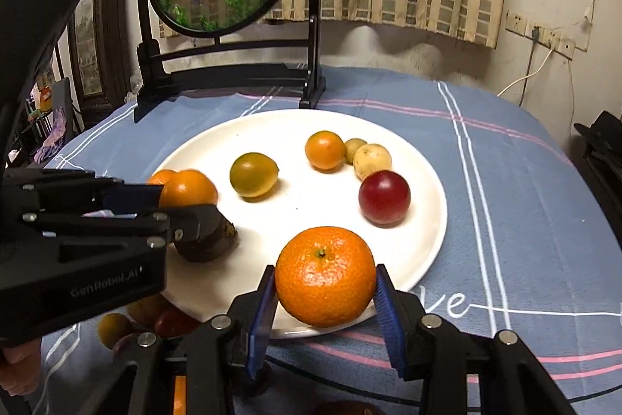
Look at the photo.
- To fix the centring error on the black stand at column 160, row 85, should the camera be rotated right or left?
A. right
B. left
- B. left
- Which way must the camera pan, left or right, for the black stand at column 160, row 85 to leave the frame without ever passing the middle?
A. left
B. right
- B. right
